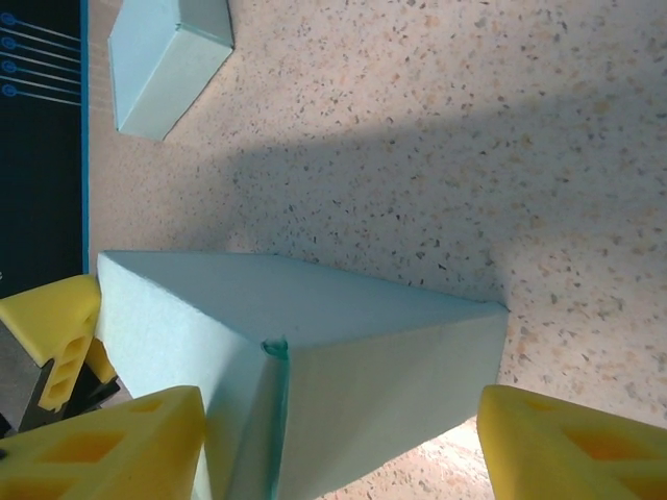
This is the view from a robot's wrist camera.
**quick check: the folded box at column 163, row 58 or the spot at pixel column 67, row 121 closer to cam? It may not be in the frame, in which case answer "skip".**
folded box at column 163, row 58

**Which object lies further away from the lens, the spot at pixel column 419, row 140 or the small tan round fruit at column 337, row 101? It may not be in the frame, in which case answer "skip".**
skip

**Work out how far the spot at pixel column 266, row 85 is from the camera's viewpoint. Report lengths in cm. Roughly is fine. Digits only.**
27

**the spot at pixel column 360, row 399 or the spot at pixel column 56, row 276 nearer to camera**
spot at pixel column 360, row 399

